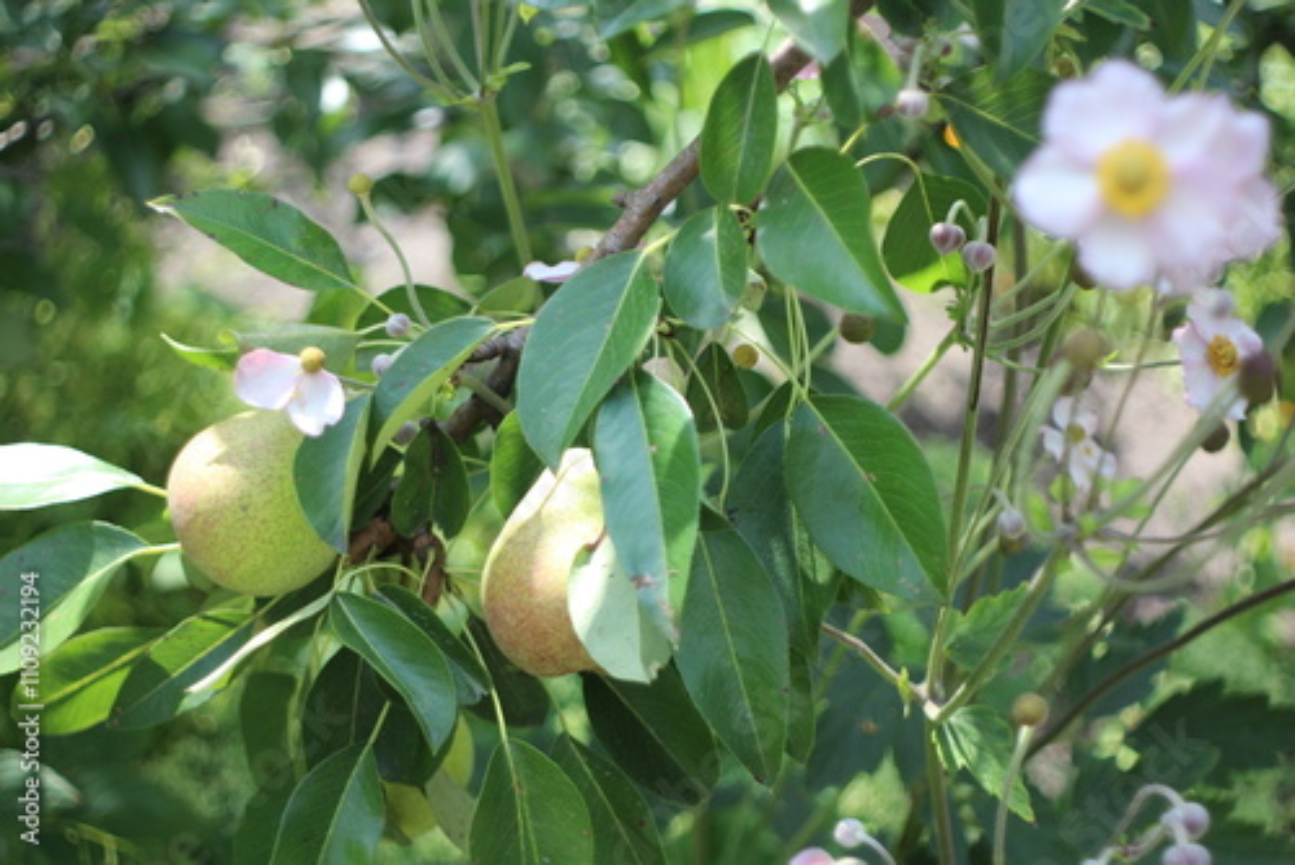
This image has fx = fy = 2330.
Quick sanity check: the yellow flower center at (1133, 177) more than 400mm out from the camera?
Yes
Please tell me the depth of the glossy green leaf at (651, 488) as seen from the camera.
69.2cm
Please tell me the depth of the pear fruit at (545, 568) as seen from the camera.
77.3cm
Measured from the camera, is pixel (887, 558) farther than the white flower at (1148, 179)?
Yes
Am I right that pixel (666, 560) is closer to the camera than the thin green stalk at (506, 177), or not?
Yes
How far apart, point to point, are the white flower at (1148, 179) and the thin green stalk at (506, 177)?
40.7cm
